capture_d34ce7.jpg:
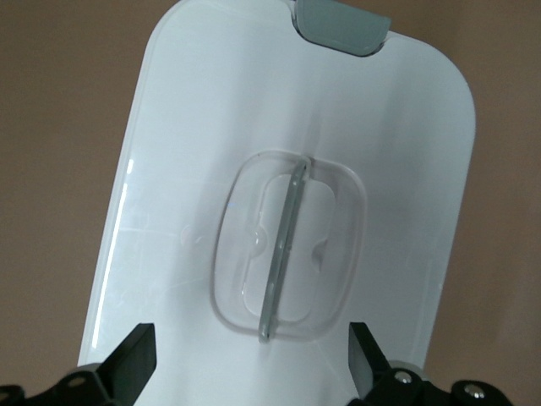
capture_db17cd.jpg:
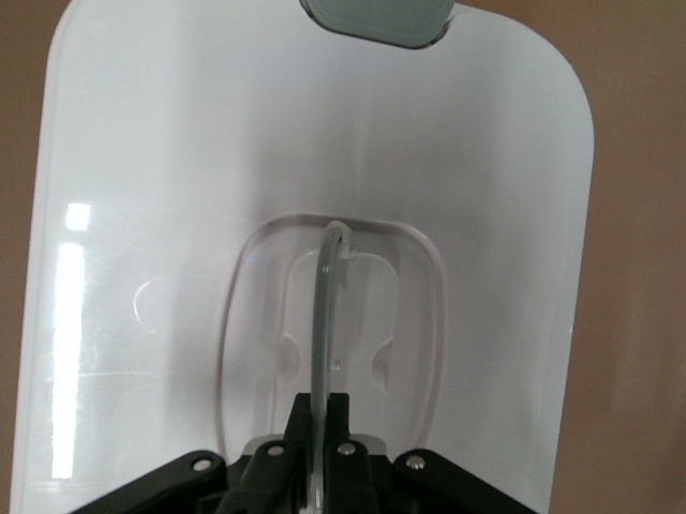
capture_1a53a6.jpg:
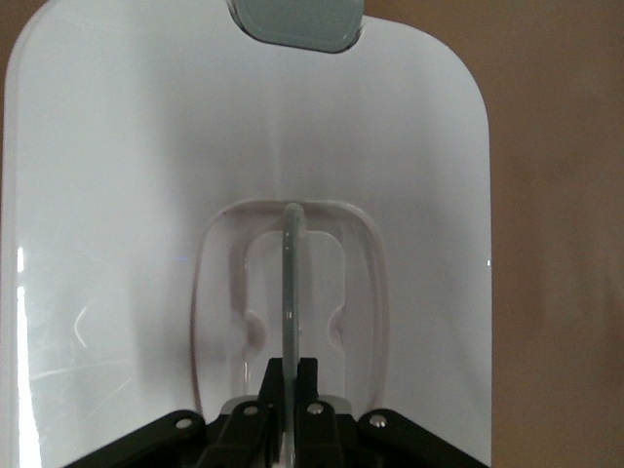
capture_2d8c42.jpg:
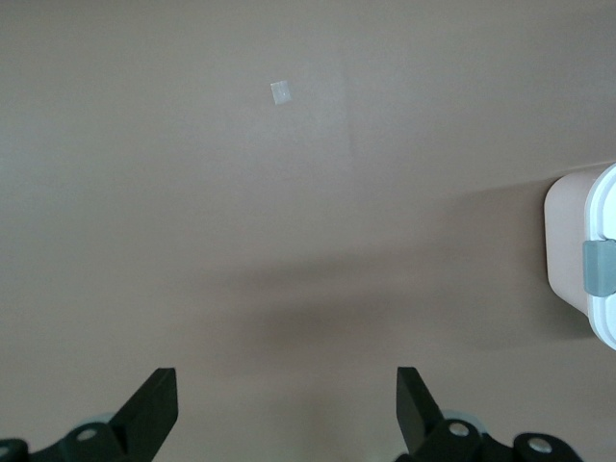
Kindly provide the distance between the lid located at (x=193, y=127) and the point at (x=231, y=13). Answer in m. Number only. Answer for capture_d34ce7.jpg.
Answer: 0.075
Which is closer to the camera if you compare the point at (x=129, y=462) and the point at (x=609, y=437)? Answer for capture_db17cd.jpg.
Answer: point at (x=129, y=462)
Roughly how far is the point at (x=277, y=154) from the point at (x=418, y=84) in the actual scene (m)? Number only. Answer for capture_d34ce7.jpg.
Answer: 0.110
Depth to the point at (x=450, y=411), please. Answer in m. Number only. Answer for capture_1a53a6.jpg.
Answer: 0.254
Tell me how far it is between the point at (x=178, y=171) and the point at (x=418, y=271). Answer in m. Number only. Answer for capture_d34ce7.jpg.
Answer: 0.183
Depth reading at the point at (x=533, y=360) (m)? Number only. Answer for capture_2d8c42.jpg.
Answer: 0.603
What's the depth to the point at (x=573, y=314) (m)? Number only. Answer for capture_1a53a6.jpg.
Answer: 0.417
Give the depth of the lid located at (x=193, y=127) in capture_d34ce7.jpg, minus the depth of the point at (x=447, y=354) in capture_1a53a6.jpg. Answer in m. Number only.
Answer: -0.053
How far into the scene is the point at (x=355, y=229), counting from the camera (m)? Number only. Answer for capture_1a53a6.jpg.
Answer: 0.250
